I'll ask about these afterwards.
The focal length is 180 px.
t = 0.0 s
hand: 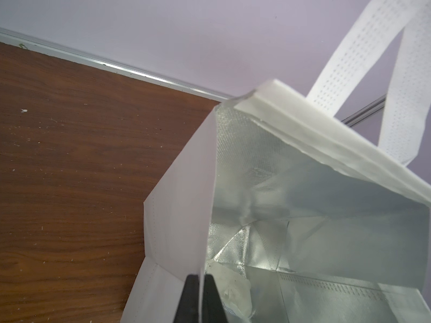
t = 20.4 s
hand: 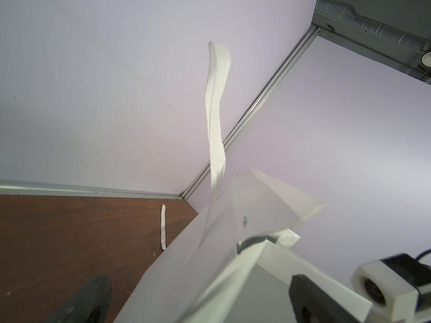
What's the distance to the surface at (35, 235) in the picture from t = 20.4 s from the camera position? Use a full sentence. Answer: Seen from the camera, the surface at (35, 235) in the picture from t = 20.4 s lies at a depth of 250 mm.
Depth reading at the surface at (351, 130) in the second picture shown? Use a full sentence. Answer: The range from the camera to the surface at (351, 130) in the second picture shown is 717 mm.
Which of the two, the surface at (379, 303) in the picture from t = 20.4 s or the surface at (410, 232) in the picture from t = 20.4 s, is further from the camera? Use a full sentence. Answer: Between the surface at (379, 303) in the picture from t = 20.4 s and the surface at (410, 232) in the picture from t = 20.4 s, the object deeper in the scene is the surface at (410, 232) in the picture from t = 20.4 s.
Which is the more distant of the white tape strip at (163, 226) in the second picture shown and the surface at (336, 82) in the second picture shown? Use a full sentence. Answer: Measured from the camera, the farther of the white tape strip at (163, 226) in the second picture shown and the surface at (336, 82) in the second picture shown is the surface at (336, 82) in the second picture shown.
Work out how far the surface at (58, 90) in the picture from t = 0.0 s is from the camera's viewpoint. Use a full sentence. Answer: Looking through the camera, the surface at (58, 90) in the picture from t = 0.0 s is about 326 mm away.
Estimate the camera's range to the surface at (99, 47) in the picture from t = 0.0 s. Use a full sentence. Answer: The depth of the surface at (99, 47) in the picture from t = 0.0 s is 390 mm.
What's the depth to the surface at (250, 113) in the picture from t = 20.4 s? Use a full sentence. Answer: The distance from the camera to the surface at (250, 113) in the picture from t = 20.4 s is 842 mm.
